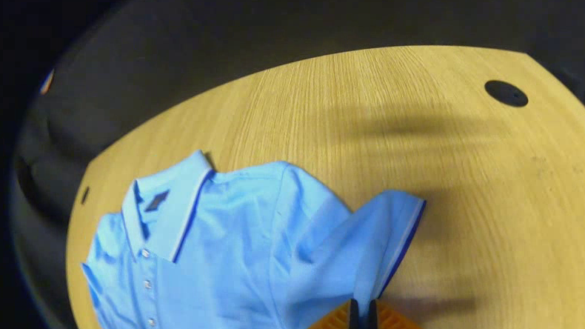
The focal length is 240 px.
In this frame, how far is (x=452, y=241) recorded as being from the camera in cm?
11.5

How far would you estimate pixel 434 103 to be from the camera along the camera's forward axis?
0.192 meters

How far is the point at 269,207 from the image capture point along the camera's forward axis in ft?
0.578

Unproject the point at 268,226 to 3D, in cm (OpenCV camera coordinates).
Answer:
(-1.9, 5.0, 17.0)

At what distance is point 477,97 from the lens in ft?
0.592

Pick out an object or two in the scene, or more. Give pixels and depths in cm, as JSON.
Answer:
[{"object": "table", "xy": [513, 227], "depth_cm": 10.0}]

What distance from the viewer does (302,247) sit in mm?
152

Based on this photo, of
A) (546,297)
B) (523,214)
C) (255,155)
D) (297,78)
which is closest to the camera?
(546,297)

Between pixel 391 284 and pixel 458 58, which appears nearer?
pixel 391 284

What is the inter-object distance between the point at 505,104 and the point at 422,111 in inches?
3.83

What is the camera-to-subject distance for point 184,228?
20.2 centimetres

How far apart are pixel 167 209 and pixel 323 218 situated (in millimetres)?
171

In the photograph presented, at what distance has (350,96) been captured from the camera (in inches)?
9.23

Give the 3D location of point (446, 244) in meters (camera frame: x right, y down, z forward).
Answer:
(0.094, 0.055, 0.116)

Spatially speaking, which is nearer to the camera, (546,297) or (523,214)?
(546,297)

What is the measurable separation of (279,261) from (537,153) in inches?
9.37

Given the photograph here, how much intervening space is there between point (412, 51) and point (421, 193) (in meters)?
0.246

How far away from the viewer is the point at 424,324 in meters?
0.091
